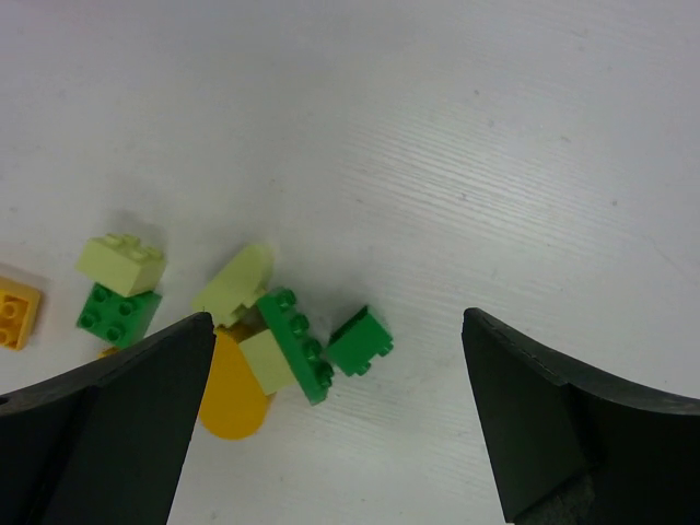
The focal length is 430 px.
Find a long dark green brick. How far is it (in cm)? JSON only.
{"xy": [296, 345], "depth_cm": 22.5}
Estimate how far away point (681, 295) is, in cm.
25.0
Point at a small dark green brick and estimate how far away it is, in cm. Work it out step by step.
Location: (361, 342)
Opposite edges: (336, 364), (381, 325)
Apparent size = sqrt((381 - 336)^2 + (364 - 325)^2) = 60 px
Actual size ≈ 3.2 cm
Depth = focal length * actual size / apparent size = 430 * 3.2 / 60 = 22.9 cm
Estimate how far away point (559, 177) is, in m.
0.245
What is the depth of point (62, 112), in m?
0.248
